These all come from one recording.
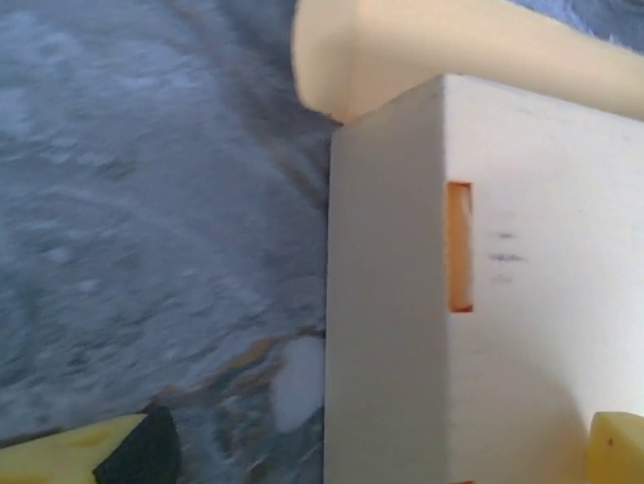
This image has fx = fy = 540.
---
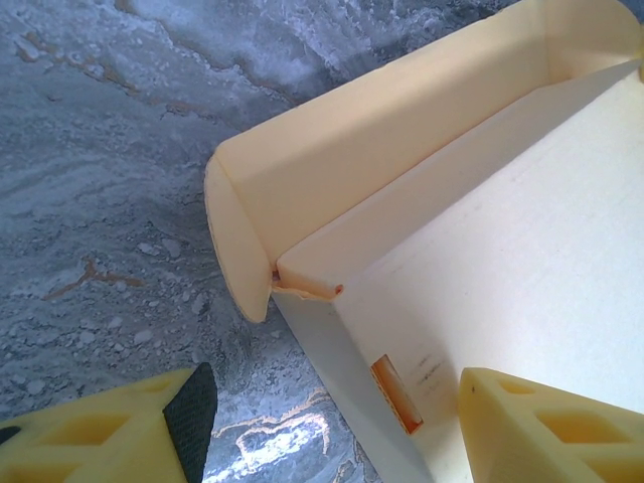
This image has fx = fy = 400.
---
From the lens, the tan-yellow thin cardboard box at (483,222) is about 0.094 metres away.
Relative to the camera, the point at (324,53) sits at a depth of 0.124 metres.
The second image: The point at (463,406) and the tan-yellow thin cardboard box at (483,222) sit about 0.043 metres from each other.
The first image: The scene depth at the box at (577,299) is 0.092 metres.
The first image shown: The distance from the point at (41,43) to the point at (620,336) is 0.117 metres.
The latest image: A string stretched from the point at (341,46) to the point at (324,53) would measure 0.007 metres.
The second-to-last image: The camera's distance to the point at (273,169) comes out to 0.114 metres.
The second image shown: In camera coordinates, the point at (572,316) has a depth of 0.104 metres.
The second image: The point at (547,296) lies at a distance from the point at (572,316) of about 0.011 metres.
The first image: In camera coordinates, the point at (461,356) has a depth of 0.080 metres.
